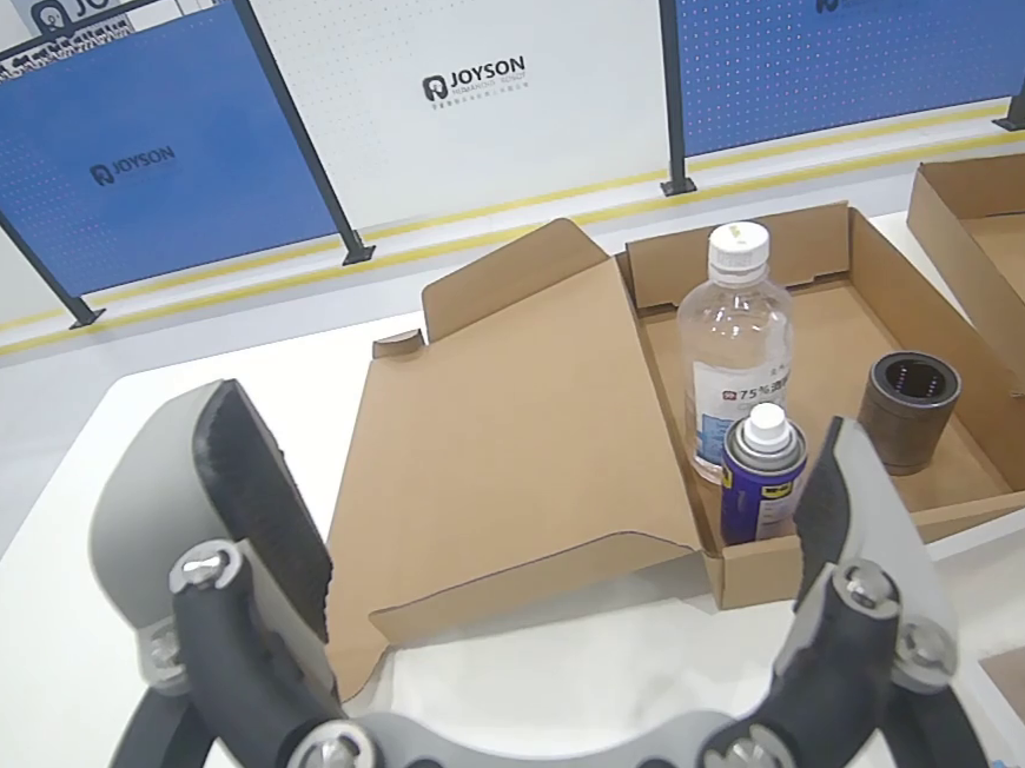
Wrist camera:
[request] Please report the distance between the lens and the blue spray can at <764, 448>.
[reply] 29.3 centimeters or so.
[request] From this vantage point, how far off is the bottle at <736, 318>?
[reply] I'd say 30.7 centimeters.
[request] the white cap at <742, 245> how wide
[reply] It measures about 3.0 centimeters.
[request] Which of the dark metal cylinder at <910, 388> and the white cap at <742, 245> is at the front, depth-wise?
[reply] The white cap, I think.
